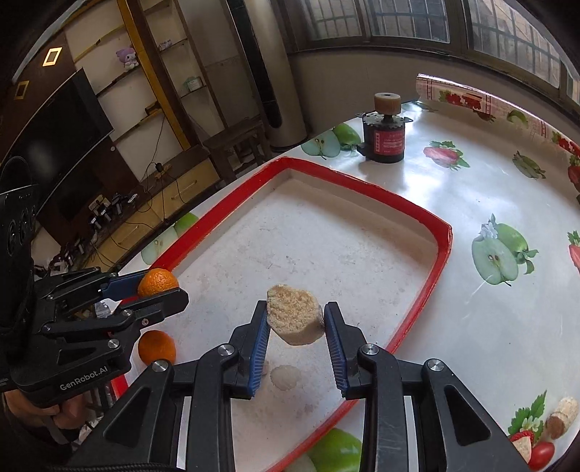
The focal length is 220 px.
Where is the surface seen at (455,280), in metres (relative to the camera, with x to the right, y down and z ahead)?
(0.136, 0.026, 0.153)

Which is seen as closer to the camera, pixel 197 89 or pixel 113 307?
pixel 113 307

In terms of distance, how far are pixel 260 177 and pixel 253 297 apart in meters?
0.14

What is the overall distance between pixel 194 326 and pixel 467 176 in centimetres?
36.1

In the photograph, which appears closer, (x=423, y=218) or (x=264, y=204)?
(x=423, y=218)

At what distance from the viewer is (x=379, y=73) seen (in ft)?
3.33

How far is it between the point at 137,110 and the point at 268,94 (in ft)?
3.60

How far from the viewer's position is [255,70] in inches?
50.81

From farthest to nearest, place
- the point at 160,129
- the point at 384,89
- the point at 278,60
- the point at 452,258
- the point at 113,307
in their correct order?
the point at 160,129 > the point at 278,60 > the point at 384,89 > the point at 113,307 > the point at 452,258

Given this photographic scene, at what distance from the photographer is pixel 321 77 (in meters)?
1.38

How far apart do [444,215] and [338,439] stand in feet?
0.73

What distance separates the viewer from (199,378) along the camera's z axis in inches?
2.41

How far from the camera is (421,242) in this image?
0.18 metres

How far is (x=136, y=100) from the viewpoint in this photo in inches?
44.72

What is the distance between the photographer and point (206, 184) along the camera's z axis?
1582 mm

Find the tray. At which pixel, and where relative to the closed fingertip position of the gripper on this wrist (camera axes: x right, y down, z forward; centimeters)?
[362,185], offset (6.3, -9.8, 7.2)

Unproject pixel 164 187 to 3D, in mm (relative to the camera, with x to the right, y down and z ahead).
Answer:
(-959, -454, 1378)

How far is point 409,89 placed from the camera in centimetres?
95.1
